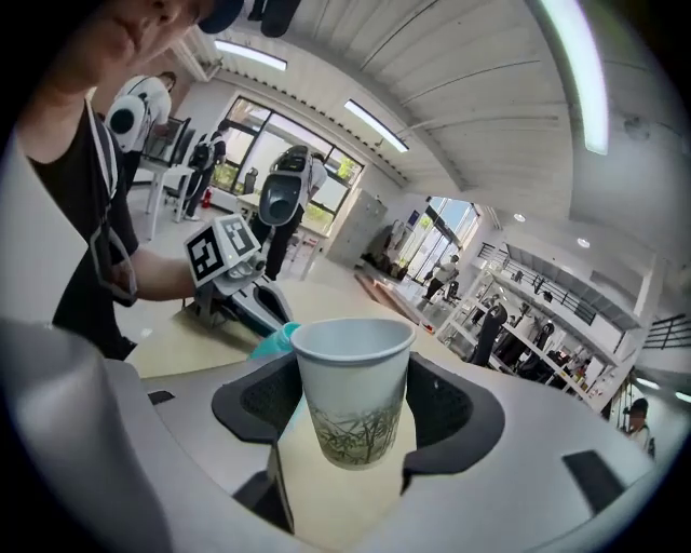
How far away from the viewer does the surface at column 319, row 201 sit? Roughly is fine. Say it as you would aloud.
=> four hundred seven centimetres
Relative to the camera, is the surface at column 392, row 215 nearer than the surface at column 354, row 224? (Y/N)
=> N
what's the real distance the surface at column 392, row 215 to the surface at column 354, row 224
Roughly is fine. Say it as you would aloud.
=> one hundred forty-six centimetres
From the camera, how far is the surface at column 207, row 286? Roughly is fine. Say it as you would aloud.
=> sixteen centimetres
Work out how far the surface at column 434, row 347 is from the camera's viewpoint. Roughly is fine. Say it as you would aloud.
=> sixty centimetres
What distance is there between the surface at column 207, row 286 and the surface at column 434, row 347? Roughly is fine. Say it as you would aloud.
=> seventy-three centimetres
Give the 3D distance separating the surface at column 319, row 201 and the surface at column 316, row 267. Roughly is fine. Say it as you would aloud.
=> one hundred ninety-five centimetres
